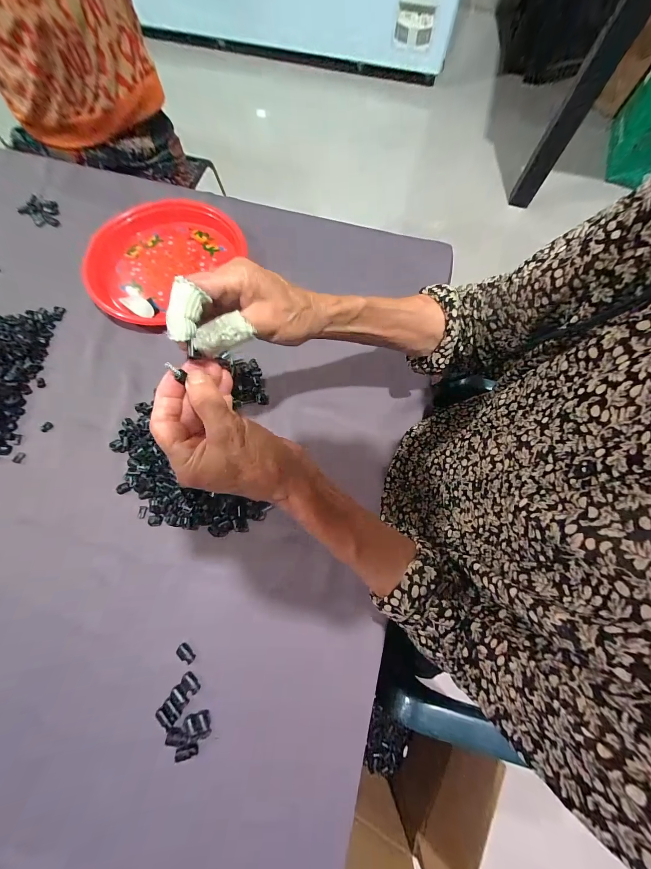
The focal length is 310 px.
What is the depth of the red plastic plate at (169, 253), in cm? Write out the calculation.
Edge pixels: (98, 308), (215, 207)
Real size ≈ 24.1 cm
Size in the image = √((215 − 98)² + (308 − 207)²) = 155 px
Depth = focal length × real size / size in the image = 310 × 24.1 / 155 = 48.2 cm
